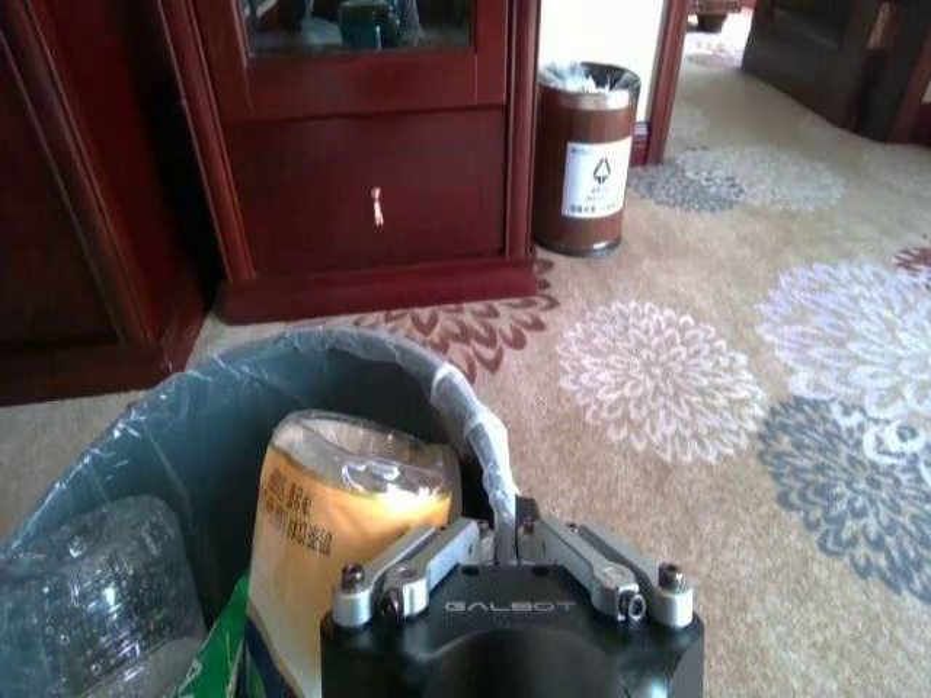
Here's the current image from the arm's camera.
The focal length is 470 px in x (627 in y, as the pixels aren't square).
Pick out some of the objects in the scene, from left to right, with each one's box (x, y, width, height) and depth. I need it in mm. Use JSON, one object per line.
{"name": "clear plastic bin liner", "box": [0, 327, 516, 297], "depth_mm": 240}
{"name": "red wooden cabinet", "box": [0, 0, 209, 404], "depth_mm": 694}
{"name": "dark wooden door", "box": [0, 31, 112, 321], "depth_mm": 694}
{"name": "red wooden cabinet", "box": [161, 0, 377, 321], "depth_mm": 800}
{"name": "dark wooden door", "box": [228, 109, 277, 167], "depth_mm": 819}
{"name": "yellow plastic package", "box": [241, 412, 217, 286], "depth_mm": 148}
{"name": "brown trash can", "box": [532, 63, 108, 193], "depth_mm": 938}
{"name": "clear plastic bin liner", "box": [540, 61, 100, 35], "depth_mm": 997}
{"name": "dark wooden door", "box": [743, 0, 146, 128], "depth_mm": 1740}

